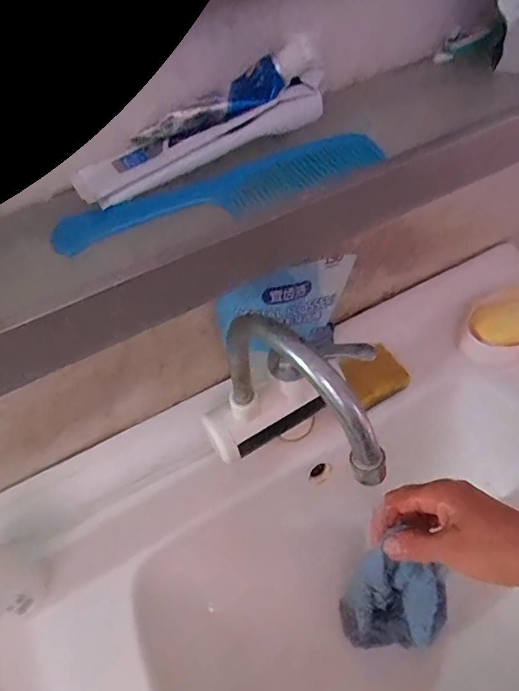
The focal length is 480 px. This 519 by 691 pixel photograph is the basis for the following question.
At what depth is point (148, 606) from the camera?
1.508ft

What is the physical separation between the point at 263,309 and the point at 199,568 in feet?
0.92

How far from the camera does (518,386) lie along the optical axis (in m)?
0.55

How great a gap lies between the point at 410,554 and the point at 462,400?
0.28 meters

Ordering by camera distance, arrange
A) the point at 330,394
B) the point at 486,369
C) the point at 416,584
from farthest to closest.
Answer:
the point at 486,369
the point at 416,584
the point at 330,394

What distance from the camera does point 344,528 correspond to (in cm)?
57.0

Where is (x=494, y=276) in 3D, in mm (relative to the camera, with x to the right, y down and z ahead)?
(312, -92, 639)

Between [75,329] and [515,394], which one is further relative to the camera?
[515,394]

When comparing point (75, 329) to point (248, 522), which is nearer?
point (75, 329)

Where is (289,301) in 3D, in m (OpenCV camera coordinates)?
(0.029, -0.043, 0.468)

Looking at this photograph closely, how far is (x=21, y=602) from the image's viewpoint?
44.0 centimetres

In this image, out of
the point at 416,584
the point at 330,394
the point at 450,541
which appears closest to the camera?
the point at 330,394

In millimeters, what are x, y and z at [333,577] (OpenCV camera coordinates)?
(85, 267, 553)

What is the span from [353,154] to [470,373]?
1.244ft

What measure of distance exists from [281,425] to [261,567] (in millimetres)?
174

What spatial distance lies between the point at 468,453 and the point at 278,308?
33.2 cm

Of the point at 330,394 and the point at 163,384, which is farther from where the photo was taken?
the point at 163,384

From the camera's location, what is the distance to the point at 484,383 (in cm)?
57.9

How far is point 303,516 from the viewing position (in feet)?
1.85

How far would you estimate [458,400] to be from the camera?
0.61 metres

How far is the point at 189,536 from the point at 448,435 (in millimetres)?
352

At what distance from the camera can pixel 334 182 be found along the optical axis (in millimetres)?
313

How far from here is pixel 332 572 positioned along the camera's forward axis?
0.56 metres
